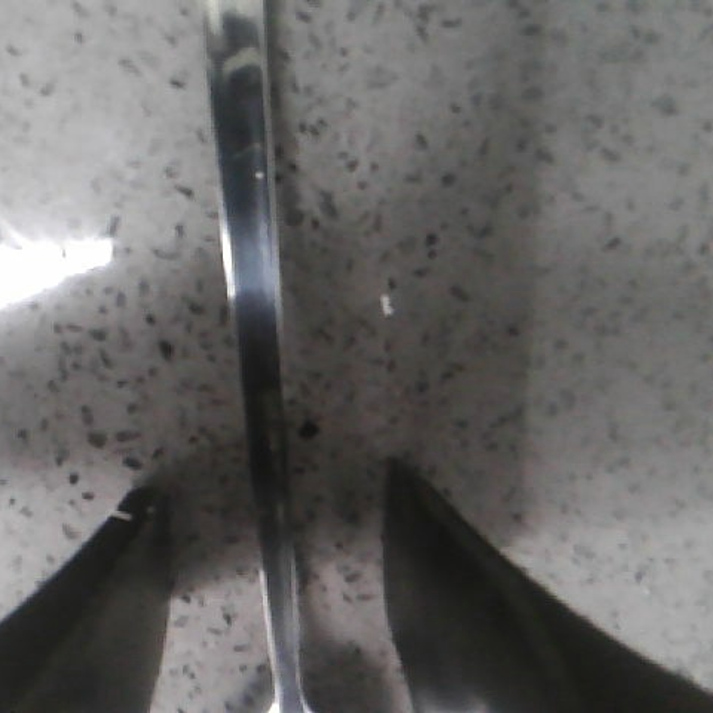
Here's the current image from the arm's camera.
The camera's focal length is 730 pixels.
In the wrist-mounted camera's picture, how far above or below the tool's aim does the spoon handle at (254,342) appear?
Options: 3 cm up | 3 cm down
3 cm up
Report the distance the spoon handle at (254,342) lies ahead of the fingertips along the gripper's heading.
1 cm
